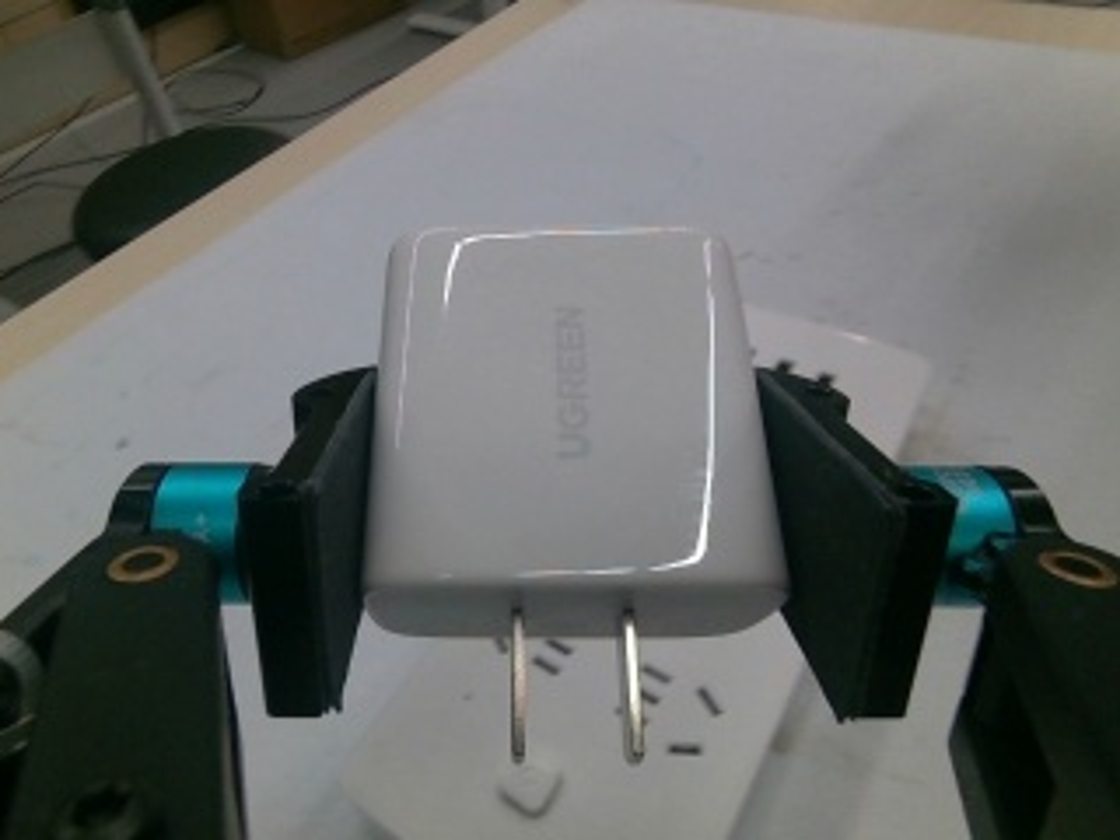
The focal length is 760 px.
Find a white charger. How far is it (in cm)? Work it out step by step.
Location: (572, 516)
Edges: (372, 493), (771, 493)
Apparent size = 771 - 372 = 399 px
Physical size ≈ 4.2 cm
Distance from the camera = focal length × physical size / apparent size = 760 × 4.2 / 399 = 8.0 cm
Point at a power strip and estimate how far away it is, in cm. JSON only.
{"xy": [435, 778], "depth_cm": 18.2}
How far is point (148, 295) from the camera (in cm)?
39.6
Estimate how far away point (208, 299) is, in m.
0.386
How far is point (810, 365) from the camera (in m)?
0.261
